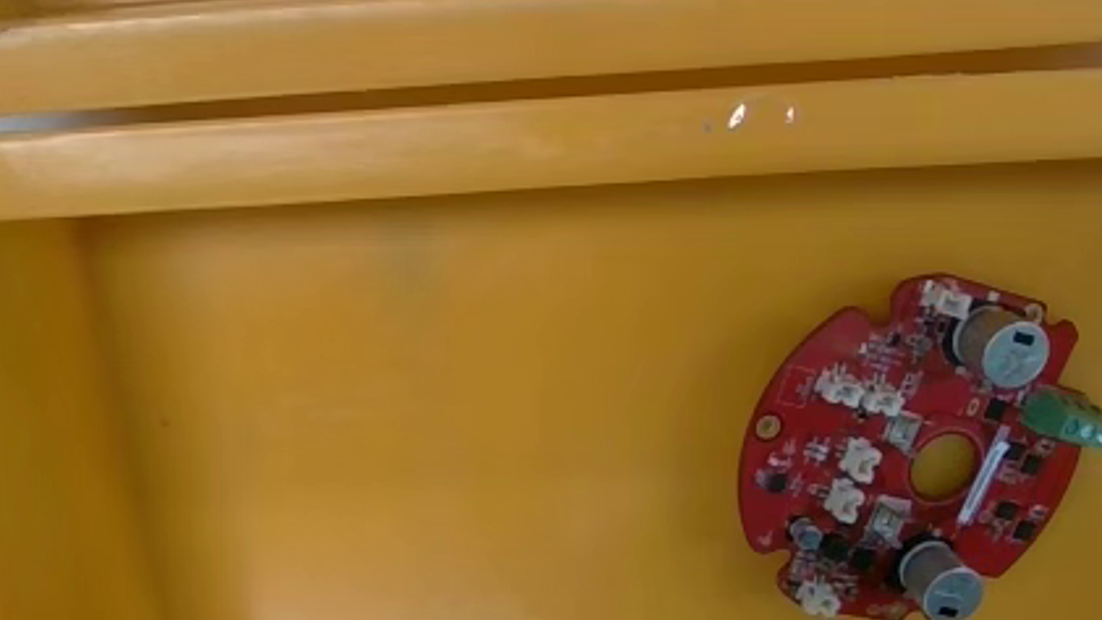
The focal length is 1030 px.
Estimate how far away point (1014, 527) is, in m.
0.268
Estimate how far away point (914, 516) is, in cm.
26.3
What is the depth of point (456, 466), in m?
0.266
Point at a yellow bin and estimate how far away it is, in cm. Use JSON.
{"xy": [472, 312], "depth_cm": 25.2}
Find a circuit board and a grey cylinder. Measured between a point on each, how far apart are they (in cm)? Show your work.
Circuit board: at (831, 453), depth ≈ 25.0 cm
Grey cylinder: at (1001, 349), depth ≈ 22.9 cm
Difference across the image ≈ 4.1 cm
Depth difference = 25.0 - 22.9 = 2.1 cm
Straight-line distance = √(difference across the image² + depth difference²) = √(4.1² + 2.1²) = 4.6 cm
